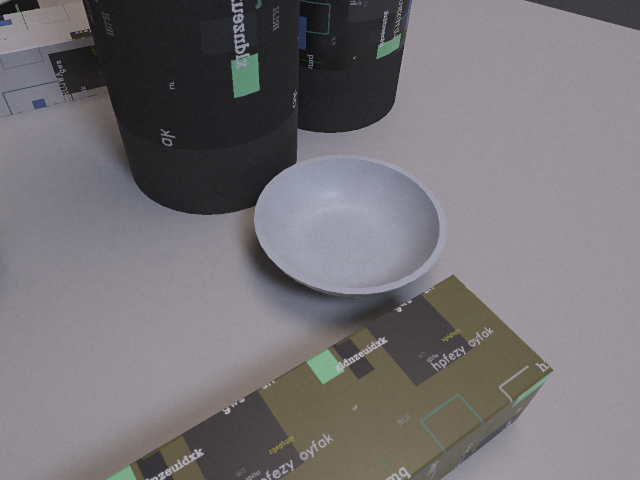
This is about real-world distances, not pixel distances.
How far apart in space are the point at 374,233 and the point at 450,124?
0.106 metres

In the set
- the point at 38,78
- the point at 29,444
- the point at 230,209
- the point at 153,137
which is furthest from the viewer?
the point at 38,78

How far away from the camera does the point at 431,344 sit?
0.177 metres

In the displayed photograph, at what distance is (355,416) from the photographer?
0.525 feet

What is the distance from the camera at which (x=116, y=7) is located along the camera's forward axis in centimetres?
19.4

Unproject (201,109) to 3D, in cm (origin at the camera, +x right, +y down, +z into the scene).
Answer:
(-4.8, -5.3, 22.0)

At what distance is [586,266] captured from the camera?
0.833ft

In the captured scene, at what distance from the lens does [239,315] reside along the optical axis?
0.228m

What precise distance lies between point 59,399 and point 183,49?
136mm

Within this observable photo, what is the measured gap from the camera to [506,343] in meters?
0.179

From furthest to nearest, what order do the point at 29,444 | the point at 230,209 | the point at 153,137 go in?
the point at 230,209 > the point at 153,137 > the point at 29,444

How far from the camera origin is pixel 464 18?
0.413m

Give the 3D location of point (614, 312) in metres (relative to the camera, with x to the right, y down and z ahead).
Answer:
(0.128, 0.031, 0.237)

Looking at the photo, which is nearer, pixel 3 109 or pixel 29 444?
pixel 29 444

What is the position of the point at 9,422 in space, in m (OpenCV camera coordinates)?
(-0.110, 0.065, 0.194)

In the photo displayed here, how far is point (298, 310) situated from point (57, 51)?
0.201m

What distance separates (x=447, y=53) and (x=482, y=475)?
28.4cm

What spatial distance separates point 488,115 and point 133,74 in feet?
0.691

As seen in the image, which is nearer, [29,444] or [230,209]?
[29,444]

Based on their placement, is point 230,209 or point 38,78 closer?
point 230,209

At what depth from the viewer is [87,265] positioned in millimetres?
242

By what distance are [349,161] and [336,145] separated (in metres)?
0.044

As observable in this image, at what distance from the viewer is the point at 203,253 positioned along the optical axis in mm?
249
